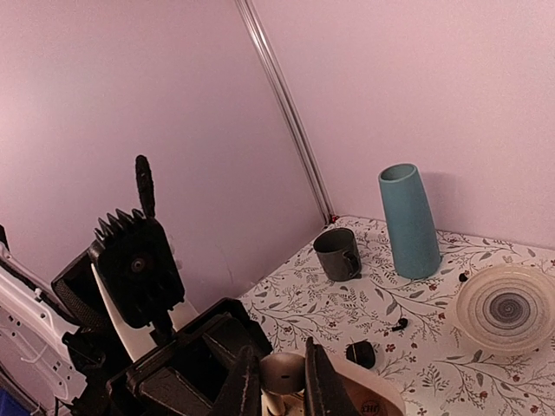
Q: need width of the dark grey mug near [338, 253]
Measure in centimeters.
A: 8.3 cm
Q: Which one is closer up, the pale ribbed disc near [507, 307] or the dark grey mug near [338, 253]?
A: the pale ribbed disc
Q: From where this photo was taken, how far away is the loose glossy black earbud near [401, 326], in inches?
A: 17.3 in
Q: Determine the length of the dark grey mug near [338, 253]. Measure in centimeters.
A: 11.9 cm
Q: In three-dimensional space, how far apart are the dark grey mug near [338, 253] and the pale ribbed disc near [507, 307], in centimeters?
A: 33.6 cm
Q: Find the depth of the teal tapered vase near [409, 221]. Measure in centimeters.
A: 47.3 cm
